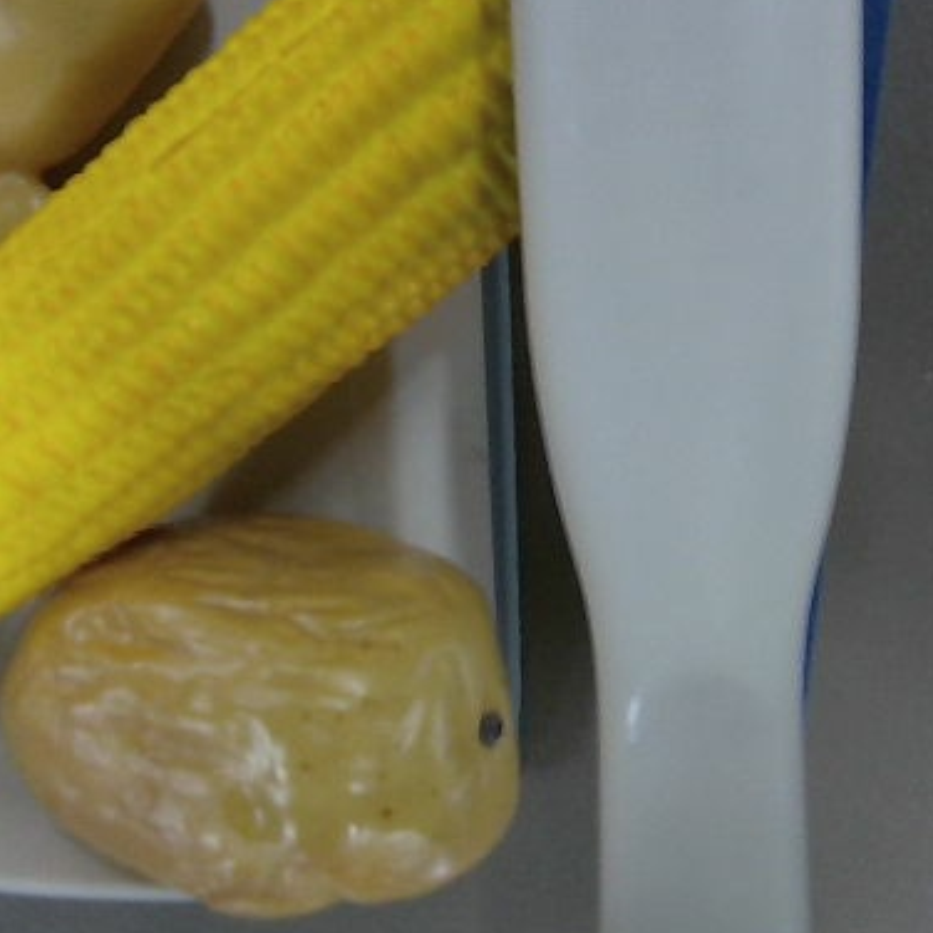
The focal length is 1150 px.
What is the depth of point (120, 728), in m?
0.172
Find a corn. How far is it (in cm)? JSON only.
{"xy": [169, 378], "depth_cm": 17.3}
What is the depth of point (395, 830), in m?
0.168
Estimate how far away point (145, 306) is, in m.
0.169
